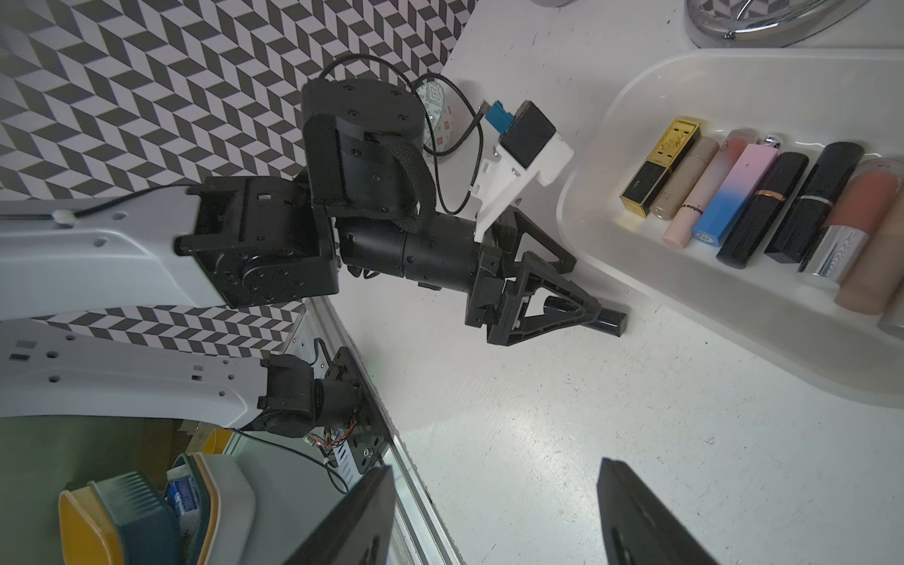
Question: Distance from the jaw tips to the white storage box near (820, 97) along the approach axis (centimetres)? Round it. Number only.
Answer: 17

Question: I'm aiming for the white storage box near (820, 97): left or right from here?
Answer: right

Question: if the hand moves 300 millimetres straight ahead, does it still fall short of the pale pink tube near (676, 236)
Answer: nope

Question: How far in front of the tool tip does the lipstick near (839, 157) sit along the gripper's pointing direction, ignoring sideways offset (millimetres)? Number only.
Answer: 163

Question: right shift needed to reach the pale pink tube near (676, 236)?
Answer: yep

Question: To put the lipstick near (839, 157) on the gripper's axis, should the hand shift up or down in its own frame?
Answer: up

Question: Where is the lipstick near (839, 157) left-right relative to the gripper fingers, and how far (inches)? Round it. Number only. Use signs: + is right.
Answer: 9

